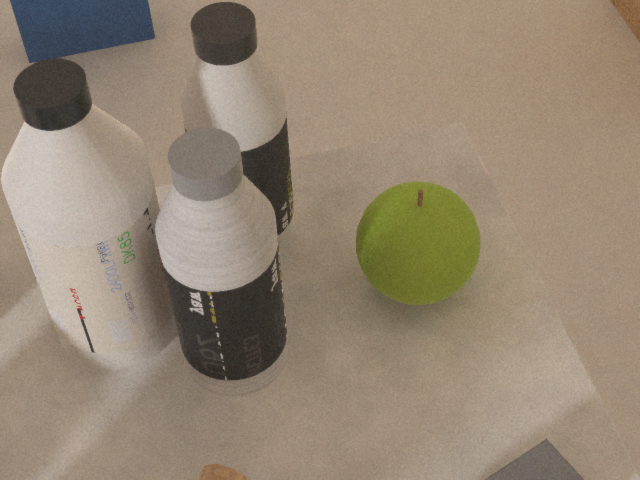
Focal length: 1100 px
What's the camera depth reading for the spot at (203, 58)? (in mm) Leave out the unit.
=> 508
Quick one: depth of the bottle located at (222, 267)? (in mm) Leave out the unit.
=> 470
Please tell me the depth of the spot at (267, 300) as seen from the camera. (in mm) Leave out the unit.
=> 503
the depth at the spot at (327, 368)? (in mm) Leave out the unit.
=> 557
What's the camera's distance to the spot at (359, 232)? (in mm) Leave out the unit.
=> 560
